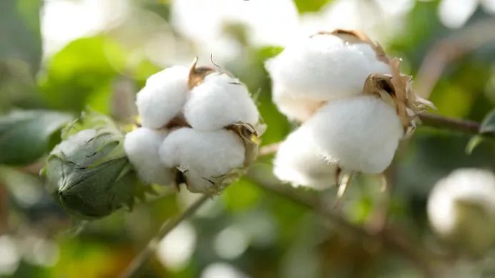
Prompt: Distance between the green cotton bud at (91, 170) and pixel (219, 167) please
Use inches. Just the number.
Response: 2.3

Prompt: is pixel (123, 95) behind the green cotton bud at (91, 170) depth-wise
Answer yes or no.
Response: yes

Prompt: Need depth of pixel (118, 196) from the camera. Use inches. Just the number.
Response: 22.3

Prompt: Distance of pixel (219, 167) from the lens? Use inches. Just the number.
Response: 21.5

